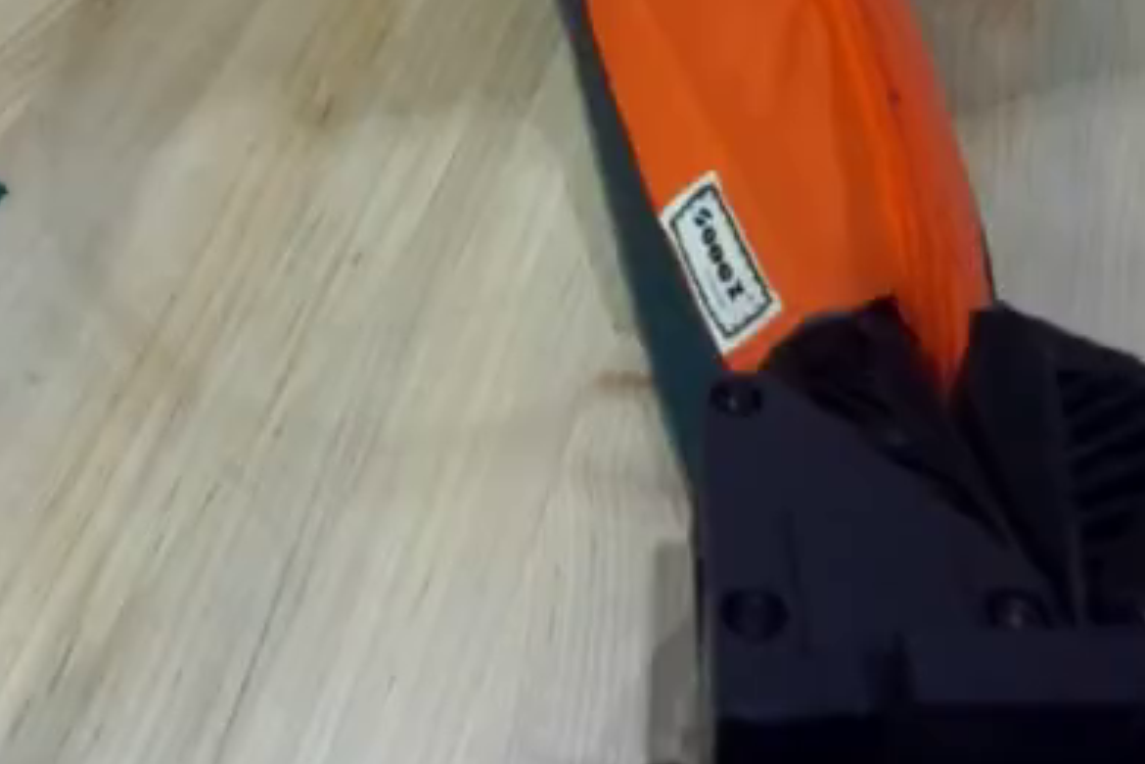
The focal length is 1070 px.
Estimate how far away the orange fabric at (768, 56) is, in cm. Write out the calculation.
Actual span: about 6.6 cm
Endpoints: (621, 110), (905, 7)
Span in the image = sqrt((905 - 621)^2 + (110 - 7)^2) = 302 px
Distance = focal length * actual span / span in the image = 1070 * 6.6 / 302 = 23.4 cm
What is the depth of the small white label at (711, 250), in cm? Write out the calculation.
Actual span: about 3.3 cm
Endpoints: (685, 196), (753, 333)
Span in the image = sqrt((753 - 685)^2 + (333 - 196)^2) = 153 px
Distance = focal length * actual span / span in the image = 1070 * 3.3 / 153 = 23.1 cm
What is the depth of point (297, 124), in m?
0.306
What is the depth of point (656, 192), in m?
0.235
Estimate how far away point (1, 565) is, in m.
0.243
